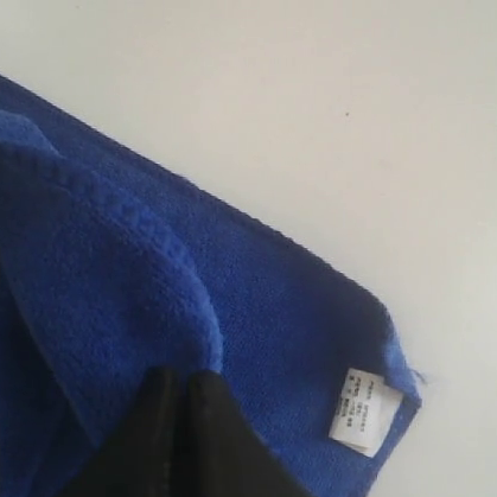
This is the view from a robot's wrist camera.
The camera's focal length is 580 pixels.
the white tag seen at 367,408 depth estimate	19.9 cm
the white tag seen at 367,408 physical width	1.9 cm
